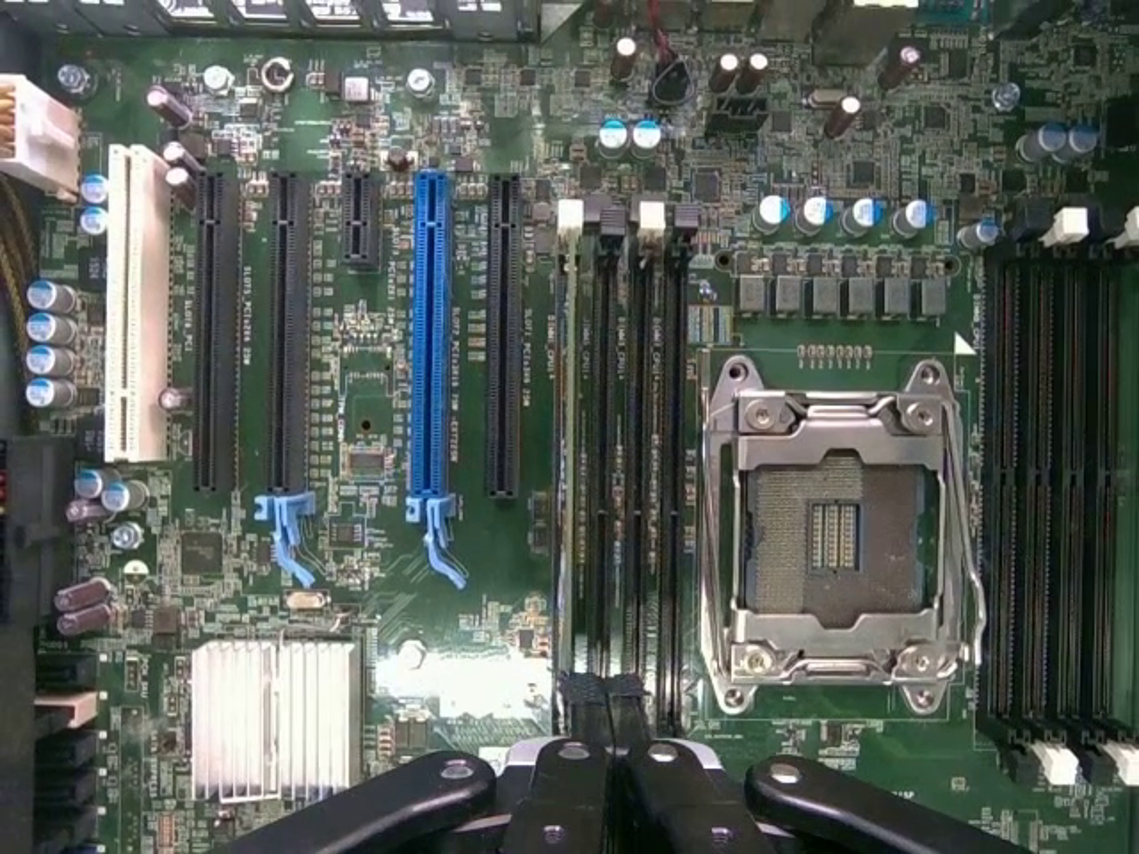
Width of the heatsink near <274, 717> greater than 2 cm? yes
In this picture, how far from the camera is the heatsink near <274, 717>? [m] 0.193 m
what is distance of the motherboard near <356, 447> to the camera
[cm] 20.4 cm
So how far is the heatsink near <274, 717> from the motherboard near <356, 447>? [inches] 3.1 in
